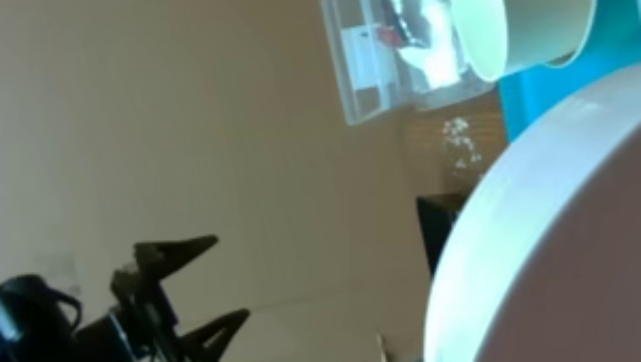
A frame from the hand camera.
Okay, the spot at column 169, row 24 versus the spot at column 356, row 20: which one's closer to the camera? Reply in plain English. The spot at column 356, row 20 is closer to the camera.
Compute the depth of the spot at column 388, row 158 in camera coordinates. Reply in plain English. Estimated at 45.5 inches.
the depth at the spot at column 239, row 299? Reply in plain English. Looks like 46.1 inches.
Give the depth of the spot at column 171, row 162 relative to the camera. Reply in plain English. Estimated at 45.0 inches.
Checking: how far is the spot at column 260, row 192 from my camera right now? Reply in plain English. 45.4 inches from the camera.
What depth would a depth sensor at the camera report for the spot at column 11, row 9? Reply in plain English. 43.8 inches from the camera.
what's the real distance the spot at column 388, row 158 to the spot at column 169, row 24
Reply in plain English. Just about 15.8 inches.
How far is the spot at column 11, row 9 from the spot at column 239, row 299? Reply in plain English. 21.9 inches or so.
